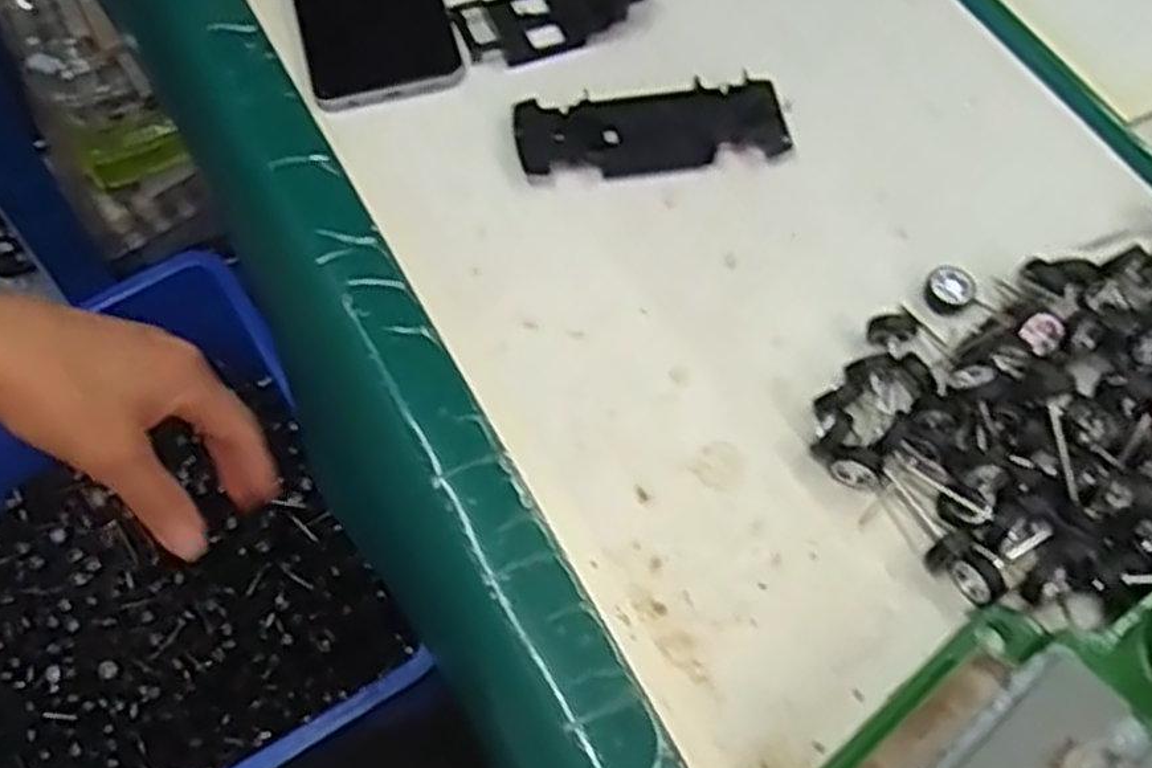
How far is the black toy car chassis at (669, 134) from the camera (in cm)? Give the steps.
Opposite edges: (515, 147), (786, 122)
True size ~ 12.7 cm
Size in the image = sqrt((786 - 515)**2 + (147 - 122)**2) = 272 px
Focal length ~ 1010 px
Distance from the camera = focal length * true size / size in the image = 1010 * 12.7 / 272 = 47.2 cm
